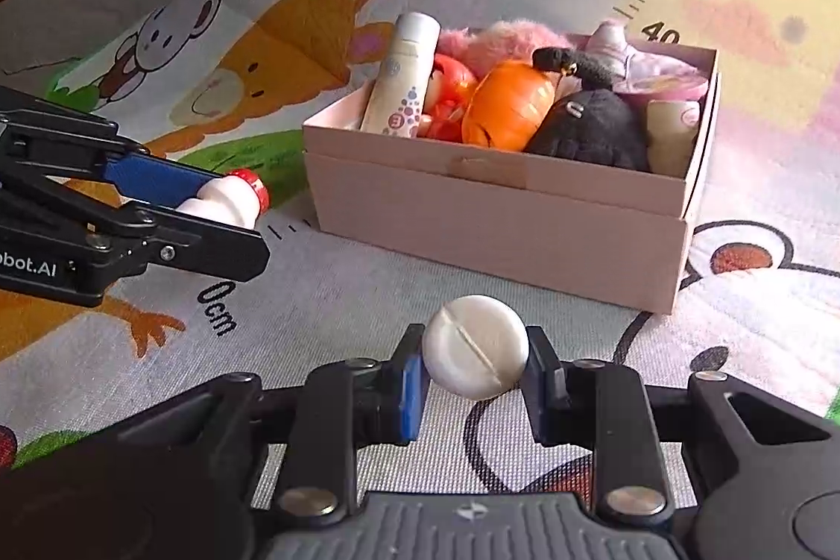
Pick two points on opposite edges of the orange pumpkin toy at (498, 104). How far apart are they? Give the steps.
Real size ≈ 3.7 cm
Endpoints: (474, 92), (539, 125)
Apparent size = √((539 - 474)² + (125 - 92)²) = 73 px
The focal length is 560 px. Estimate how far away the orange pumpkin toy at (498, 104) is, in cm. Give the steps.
Distance from the camera = focal length × real size / apparent size = 560 × 3.7 / 73 = 28.4 cm
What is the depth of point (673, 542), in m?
0.050
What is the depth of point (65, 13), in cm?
133.7
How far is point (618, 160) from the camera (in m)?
0.248
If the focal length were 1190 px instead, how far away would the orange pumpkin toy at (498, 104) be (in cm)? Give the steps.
Distance from the camera = focal length × real size / apparent size = 1190 × 3.7 / 73 = 60.3 cm
